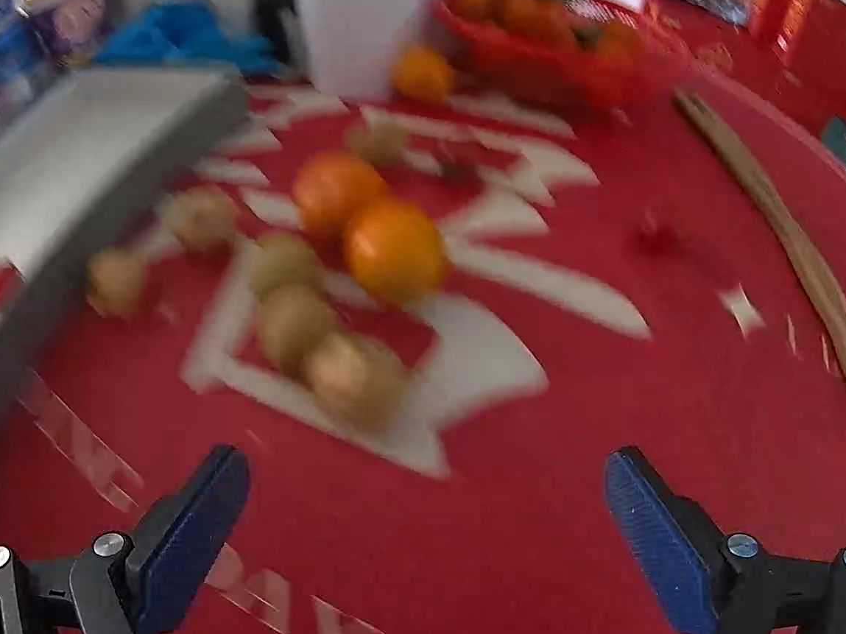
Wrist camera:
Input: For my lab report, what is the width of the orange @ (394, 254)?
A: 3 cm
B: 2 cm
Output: A: 3 cm
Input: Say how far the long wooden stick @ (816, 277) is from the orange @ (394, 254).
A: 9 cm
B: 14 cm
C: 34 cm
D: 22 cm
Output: D: 22 cm
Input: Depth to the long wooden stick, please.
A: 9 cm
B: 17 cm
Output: B: 17 cm
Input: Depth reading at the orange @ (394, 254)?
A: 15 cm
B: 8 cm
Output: A: 15 cm
